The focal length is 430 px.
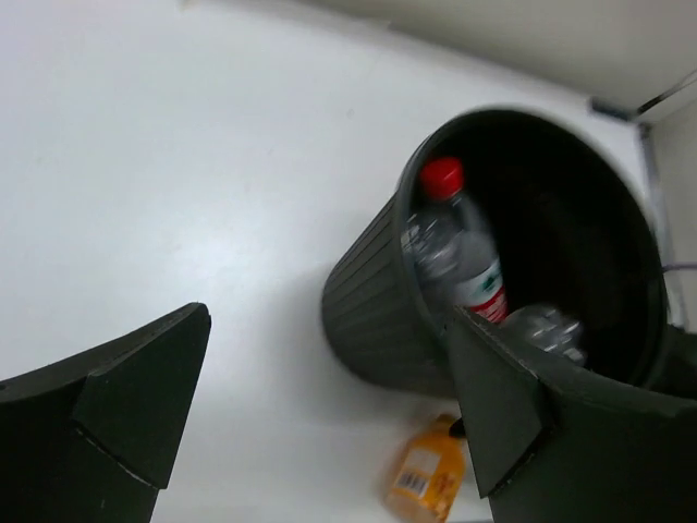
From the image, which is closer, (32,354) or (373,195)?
(32,354)

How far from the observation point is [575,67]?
2.488 ft

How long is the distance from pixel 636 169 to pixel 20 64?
0.933 meters

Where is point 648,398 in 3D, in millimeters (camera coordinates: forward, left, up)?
(69, -50, -22)

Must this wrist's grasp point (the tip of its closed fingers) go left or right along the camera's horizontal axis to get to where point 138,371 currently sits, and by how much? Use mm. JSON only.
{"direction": "left", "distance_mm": 42}

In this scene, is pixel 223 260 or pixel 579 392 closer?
pixel 579 392

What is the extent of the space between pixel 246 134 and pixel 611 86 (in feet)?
2.345

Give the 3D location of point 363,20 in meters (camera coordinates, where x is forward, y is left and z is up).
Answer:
(0.638, -0.035, 0.369)

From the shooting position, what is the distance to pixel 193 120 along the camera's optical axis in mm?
517

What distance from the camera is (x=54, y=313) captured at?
0.422m

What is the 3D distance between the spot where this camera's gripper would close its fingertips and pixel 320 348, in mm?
357

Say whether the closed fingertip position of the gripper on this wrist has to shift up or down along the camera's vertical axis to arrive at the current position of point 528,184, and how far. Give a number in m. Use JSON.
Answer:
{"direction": "up", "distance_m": 0.094}

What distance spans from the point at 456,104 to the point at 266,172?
0.329 meters

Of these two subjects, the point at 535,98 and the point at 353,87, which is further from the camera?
the point at 535,98

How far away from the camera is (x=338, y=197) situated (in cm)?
55.3

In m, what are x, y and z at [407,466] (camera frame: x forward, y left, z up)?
(0.457, -0.073, -0.216)

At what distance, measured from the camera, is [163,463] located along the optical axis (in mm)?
114

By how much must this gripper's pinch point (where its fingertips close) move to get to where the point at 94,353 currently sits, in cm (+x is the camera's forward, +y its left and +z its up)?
(-5.2, 5.1, -0.3)

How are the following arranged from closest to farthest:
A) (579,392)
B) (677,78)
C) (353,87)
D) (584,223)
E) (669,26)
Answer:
(579,392) < (584,223) < (353,87) < (669,26) < (677,78)

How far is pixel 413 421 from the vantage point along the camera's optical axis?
511 mm

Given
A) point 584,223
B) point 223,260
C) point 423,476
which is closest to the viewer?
point 584,223

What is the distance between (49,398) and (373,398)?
461 mm

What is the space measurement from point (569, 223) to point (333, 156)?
0.973ft

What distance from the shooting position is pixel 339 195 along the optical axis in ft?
1.818

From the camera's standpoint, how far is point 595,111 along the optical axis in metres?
0.763

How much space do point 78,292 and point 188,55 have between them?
0.319 m

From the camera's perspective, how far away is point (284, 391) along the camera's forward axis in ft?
1.553
